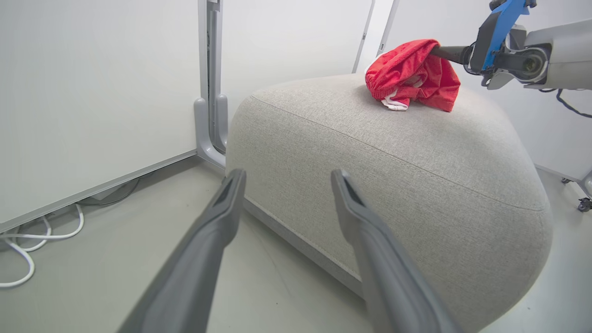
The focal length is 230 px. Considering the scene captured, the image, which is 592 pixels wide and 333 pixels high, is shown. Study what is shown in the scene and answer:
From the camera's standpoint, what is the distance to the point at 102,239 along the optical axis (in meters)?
0.490

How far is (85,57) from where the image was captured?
0.396 m

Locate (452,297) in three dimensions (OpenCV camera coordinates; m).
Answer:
(0.208, 0.174, 0.291)

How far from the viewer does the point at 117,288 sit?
1.354ft

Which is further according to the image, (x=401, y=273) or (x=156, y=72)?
(x=156, y=72)

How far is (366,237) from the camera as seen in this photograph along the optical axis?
0.068 m

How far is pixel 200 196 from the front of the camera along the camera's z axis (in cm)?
65.3

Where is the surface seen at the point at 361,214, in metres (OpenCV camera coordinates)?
(0.021, 0.016, 0.073)

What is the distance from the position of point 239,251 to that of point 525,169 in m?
0.543

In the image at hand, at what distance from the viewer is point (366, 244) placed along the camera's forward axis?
66 millimetres

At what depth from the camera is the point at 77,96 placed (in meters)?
0.413

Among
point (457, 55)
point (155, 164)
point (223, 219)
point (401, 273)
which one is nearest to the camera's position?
point (401, 273)

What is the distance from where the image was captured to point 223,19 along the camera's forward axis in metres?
0.592

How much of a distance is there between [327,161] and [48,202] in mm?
582

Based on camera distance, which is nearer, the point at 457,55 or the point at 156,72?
the point at 457,55

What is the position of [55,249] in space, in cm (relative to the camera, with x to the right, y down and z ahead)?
(-50.9, 17.6, 45.1)

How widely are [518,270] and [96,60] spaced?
746 mm

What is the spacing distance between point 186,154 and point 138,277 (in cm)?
36.3

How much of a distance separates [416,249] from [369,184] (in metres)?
0.104

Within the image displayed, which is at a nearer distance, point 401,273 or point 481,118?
point 401,273

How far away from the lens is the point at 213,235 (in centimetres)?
7.3

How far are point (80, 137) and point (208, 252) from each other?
0.572m

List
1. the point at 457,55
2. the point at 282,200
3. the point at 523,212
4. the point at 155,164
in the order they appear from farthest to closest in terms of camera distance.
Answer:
1. the point at 155,164
2. the point at 282,200
3. the point at 457,55
4. the point at 523,212
